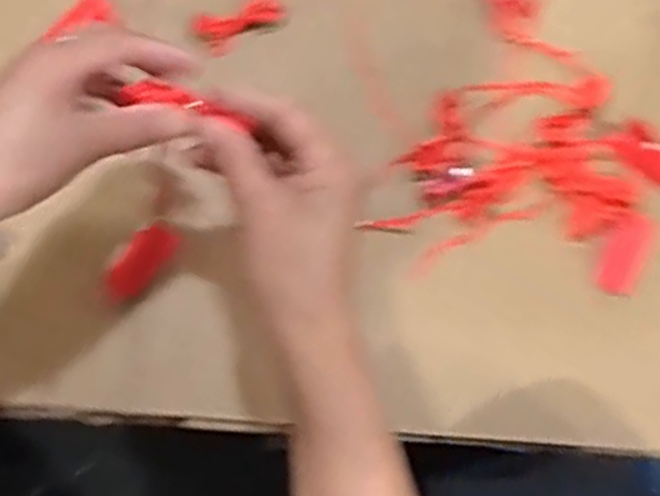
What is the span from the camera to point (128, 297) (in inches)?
20.54

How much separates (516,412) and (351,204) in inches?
7.87

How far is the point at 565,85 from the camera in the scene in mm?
575

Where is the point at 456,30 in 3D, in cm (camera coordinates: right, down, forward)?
(8.7, -14.9, 57.7)

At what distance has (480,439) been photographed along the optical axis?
0.510 m

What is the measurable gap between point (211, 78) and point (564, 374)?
286mm

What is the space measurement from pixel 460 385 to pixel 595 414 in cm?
8.0

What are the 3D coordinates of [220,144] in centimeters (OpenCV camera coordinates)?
(-5.2, -4.9, 39.7)

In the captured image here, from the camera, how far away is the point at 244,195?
0.385 metres

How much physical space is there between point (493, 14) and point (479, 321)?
0.685 ft

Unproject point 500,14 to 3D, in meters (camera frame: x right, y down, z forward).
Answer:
(0.117, -0.161, 0.583)

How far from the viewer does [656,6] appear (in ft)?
2.007

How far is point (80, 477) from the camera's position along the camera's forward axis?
91.9cm

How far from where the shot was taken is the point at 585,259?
1.819 feet

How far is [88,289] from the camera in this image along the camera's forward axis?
51.4 centimetres

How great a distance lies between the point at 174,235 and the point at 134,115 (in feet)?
0.466

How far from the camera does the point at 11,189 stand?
36.1 cm
